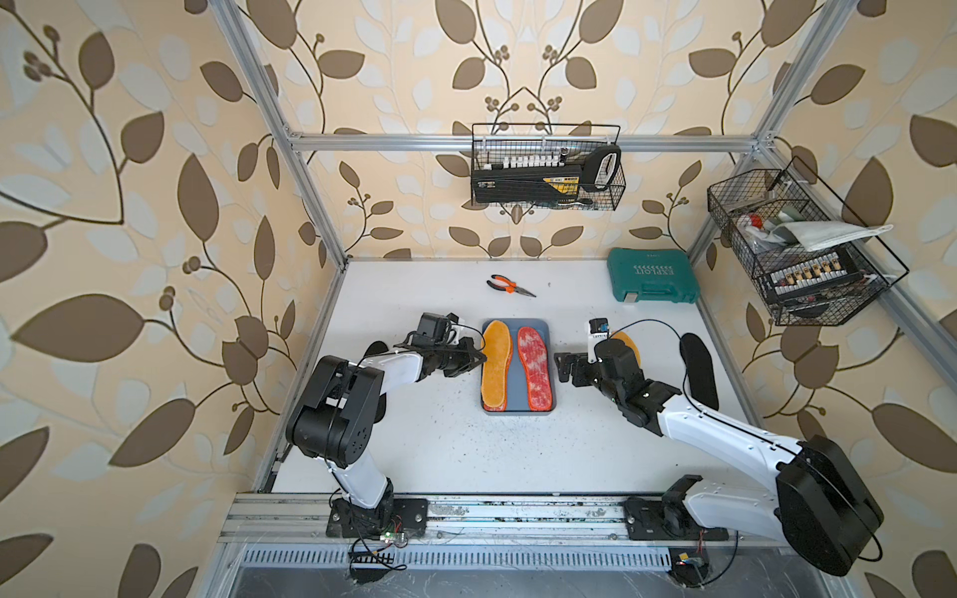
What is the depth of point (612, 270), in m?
1.157
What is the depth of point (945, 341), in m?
0.545
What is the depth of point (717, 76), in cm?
83.3
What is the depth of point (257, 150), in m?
0.858
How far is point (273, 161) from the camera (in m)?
0.920
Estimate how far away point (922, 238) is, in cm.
59.1
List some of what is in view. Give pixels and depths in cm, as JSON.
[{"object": "white paper bag", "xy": [809, 236], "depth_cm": 65.2}, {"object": "orange handled pliers", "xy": [510, 287], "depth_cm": 114.4}, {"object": "black yellow tool box", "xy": [492, 183], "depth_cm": 84.0}, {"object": "green tool case", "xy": [635, 274], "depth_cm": 113.4}, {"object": "drill bit set box", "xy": [833, 268], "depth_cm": 66.3}, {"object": "aluminium base rail", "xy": [243, 518], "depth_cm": 77.1}]
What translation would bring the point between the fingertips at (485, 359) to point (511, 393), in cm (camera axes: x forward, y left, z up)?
1.0, -6.5, -9.1
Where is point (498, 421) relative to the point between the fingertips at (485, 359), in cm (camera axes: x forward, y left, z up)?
-5.2, -3.1, -14.2
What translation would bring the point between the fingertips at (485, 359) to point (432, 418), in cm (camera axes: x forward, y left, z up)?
-4.0, 12.9, -13.8
